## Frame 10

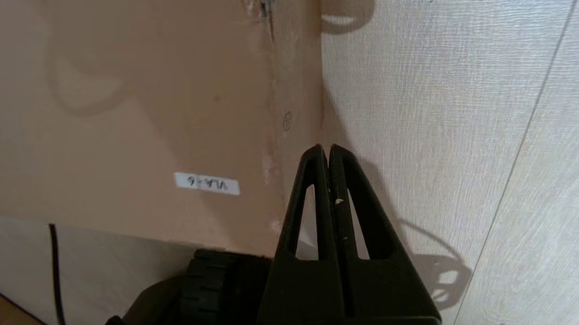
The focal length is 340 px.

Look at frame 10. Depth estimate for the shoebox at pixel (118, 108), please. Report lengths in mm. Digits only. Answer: 180
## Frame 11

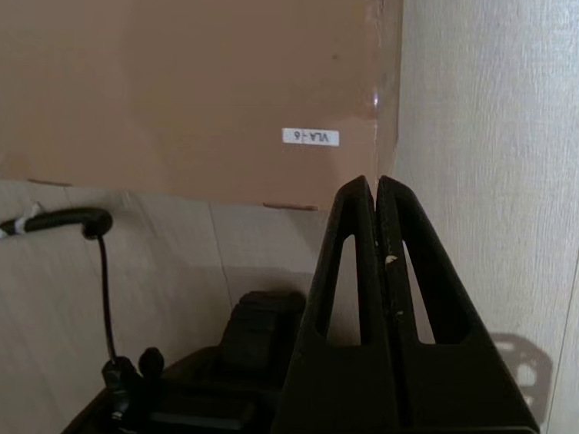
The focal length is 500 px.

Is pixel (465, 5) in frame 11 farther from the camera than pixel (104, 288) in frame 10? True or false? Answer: False.
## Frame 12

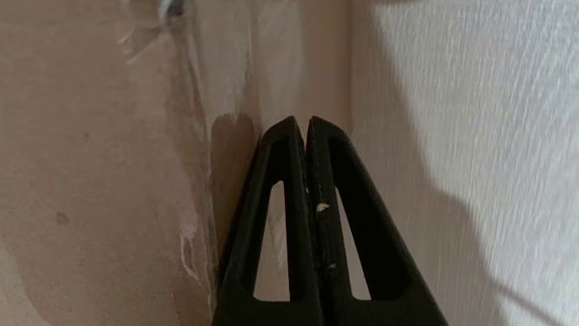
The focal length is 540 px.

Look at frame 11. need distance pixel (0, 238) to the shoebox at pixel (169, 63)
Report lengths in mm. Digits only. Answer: 518
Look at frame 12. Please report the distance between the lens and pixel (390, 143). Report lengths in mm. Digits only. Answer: 283
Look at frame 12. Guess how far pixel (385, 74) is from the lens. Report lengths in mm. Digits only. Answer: 255
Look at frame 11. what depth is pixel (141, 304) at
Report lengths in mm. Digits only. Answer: 721
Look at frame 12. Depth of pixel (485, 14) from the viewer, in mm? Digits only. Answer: 221
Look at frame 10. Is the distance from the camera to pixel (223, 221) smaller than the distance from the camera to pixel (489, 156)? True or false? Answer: True.
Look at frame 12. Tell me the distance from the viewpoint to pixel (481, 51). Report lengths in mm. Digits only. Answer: 233
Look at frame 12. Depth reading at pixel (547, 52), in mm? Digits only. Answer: 226
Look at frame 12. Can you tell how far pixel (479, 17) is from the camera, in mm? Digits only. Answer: 222
